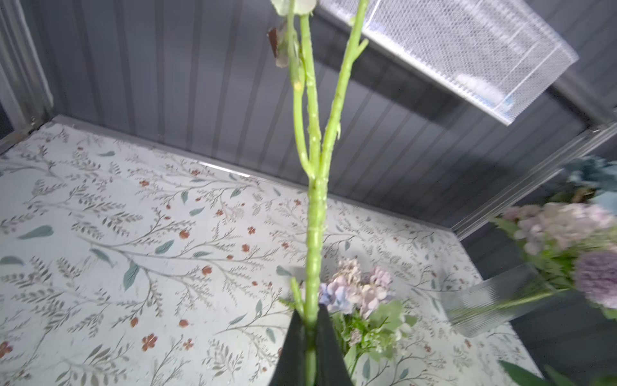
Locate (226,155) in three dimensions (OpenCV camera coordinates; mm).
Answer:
(-208, -88, 544)

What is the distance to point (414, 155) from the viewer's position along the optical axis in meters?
0.582

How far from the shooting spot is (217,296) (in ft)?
1.101

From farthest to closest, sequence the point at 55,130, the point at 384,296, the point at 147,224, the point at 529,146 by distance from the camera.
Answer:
the point at 529,146, the point at 55,130, the point at 147,224, the point at 384,296

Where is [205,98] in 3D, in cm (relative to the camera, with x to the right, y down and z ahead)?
(-21.2, -18.2, 44.5)

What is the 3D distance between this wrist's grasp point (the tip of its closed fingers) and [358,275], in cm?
28.7

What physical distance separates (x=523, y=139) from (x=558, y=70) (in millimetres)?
295

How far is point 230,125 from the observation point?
49.0 centimetres

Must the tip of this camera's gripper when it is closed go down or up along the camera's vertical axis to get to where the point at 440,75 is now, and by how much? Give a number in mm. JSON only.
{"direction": "up", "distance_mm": 216}

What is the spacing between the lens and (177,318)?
0.977 feet

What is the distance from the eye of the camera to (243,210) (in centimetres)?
45.8

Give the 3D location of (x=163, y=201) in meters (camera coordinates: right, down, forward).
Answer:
(-0.268, 0.015, 0.397)

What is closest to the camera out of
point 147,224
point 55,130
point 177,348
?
point 177,348

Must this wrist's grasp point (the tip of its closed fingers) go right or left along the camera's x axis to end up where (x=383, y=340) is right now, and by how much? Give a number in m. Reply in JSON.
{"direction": "right", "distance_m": 0.105}

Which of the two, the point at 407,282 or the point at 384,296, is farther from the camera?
the point at 407,282

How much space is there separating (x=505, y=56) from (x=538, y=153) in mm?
456

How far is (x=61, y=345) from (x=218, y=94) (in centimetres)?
41.2

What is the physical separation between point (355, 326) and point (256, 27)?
1.552ft

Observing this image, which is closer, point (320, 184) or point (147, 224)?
point (320, 184)

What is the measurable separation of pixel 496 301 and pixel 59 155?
85.4cm

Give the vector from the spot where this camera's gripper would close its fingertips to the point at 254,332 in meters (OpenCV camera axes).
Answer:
(-0.081, 0.144, 0.231)

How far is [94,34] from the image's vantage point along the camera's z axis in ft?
1.188

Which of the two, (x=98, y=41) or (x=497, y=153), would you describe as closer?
(x=98, y=41)

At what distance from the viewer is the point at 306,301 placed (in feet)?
0.271

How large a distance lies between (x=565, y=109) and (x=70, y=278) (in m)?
1.001

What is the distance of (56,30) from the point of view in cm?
35.5

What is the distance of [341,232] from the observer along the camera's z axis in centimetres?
53.8
